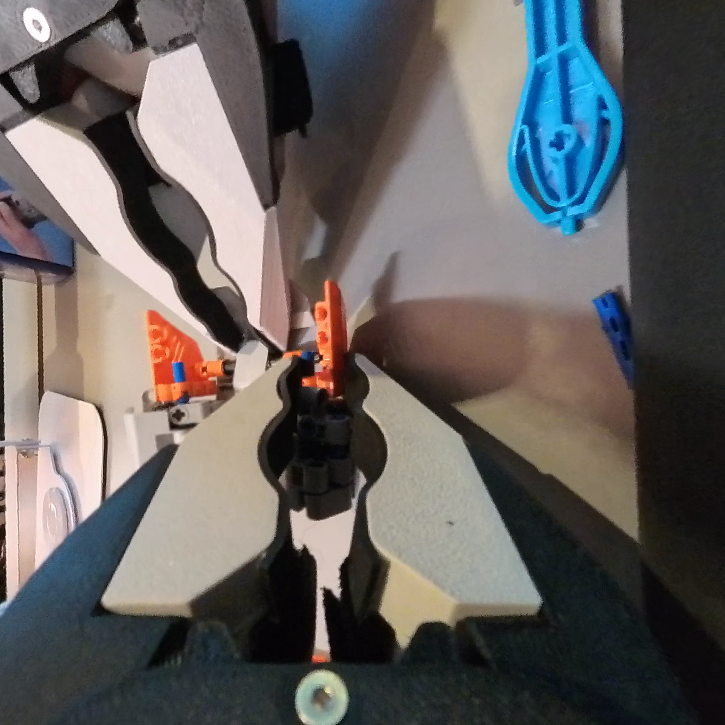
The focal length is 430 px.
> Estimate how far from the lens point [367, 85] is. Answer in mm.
Relative to the camera, point [367, 85] sits at a depth of 173 mm.
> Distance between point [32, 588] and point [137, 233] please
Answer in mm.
Point [137, 233] lies at a distance from point [32, 588] of about 113 mm.
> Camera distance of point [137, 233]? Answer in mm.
Point [137, 233] is at a depth of 138 mm.
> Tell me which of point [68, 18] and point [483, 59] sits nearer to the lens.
Between point [68, 18] and point [483, 59], the one more in the foreground is point [68, 18].
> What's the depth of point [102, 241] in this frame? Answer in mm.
Seen from the camera, point [102, 241] lies at a depth of 140 mm.
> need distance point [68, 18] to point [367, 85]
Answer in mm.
The direct distance between point [68, 18] and point [367, 85] works out to 103 mm.
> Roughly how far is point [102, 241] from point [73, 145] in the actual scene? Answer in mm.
Taking depth into account, point [102, 241] and point [73, 145] are 29 mm apart.
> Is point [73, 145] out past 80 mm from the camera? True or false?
true
